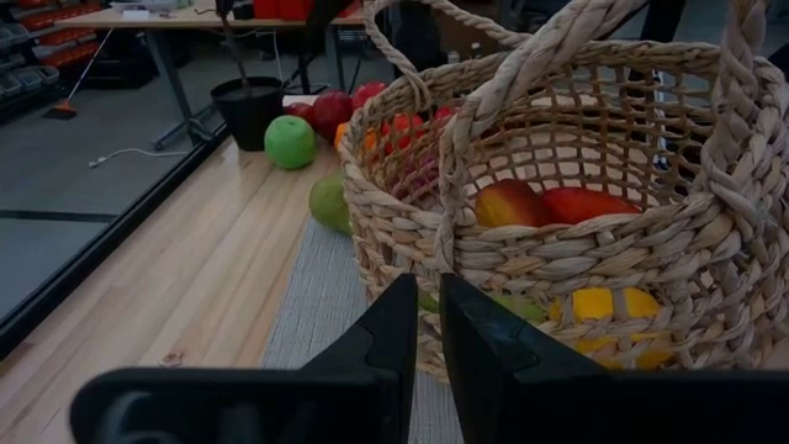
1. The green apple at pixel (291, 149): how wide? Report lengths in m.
Approx. 0.075m
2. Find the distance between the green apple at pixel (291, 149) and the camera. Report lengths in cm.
Approx. 60.8cm
